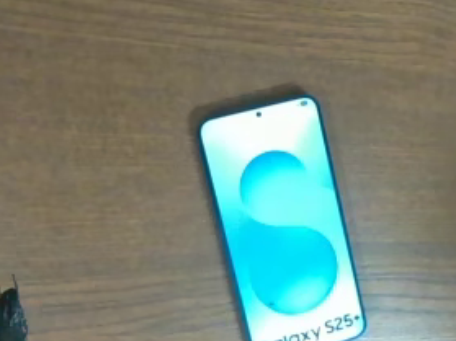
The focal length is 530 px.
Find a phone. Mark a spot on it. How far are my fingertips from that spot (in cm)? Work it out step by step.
Where the fingertips would meet: at (273, 338), depth ≈ 9.5 cm
Phone: at (265, 147), depth ≈ 31.5 cm
Forward = object depth - fingertip depth = 31.5 - 9.5 = 22.0 cm
Right of the fingertips ≈ -0.7 cm
Down from the fingertips ≈ -3.6 cm
Total distance = √(forward² + right² + down²) = √(22.0² + (-0.7)² + (-3.6)²) = 22.3 cm
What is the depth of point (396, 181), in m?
0.350
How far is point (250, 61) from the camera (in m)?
0.322
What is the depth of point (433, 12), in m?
0.353
